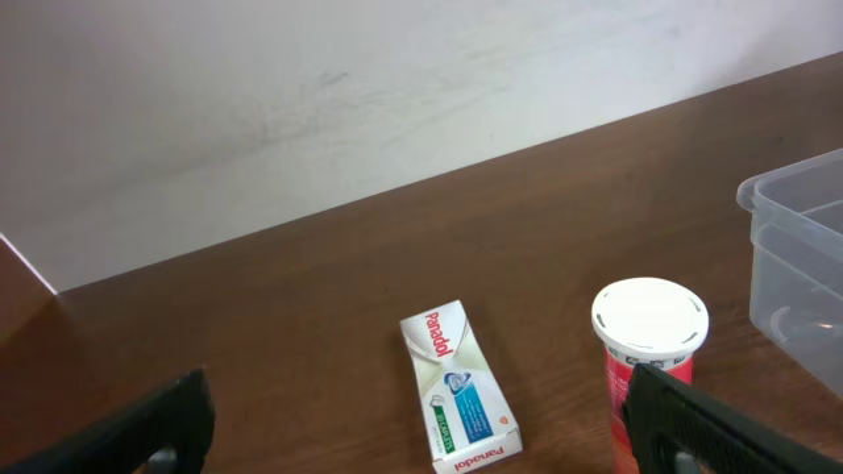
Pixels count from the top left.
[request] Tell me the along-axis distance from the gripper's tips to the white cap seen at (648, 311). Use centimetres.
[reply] 4.9 centimetres.
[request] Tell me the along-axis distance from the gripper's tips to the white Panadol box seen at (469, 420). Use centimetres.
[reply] 10.6 centimetres.
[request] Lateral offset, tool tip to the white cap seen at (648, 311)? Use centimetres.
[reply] 7.8 centimetres right.
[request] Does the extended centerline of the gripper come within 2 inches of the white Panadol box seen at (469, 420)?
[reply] No.
